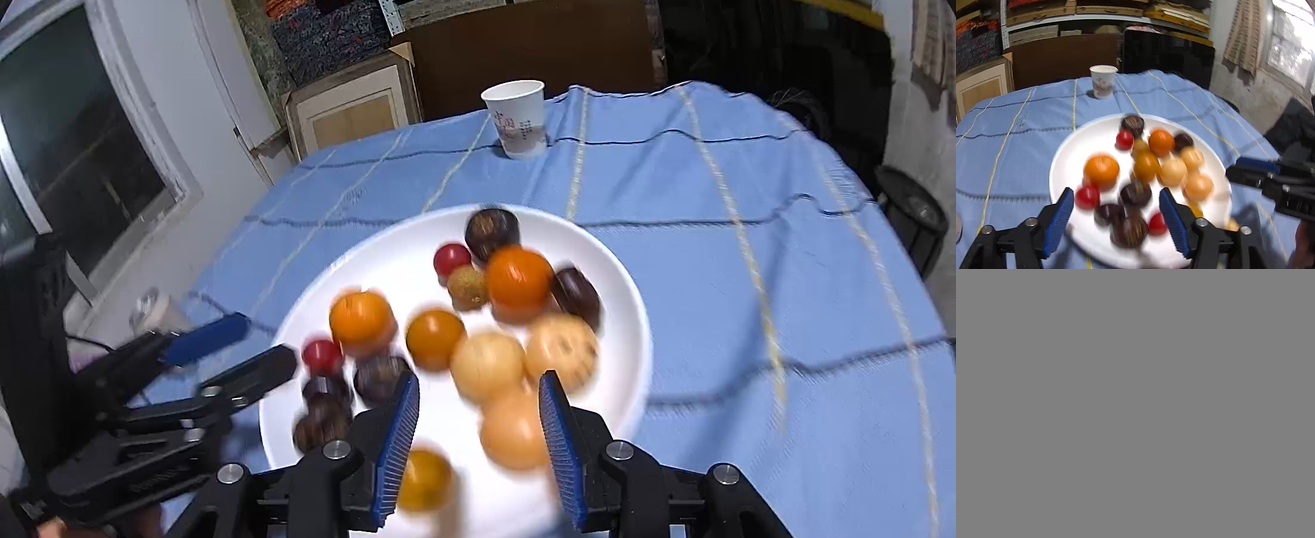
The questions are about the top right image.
> Check whether the width of the paper cup seen at [1103, 81] is under 100 millimeters. Answer yes or no.
Yes.
> How far is the white plate seen at [1071, 155] from the paper cup seen at [1103, 81]?
249 millimeters
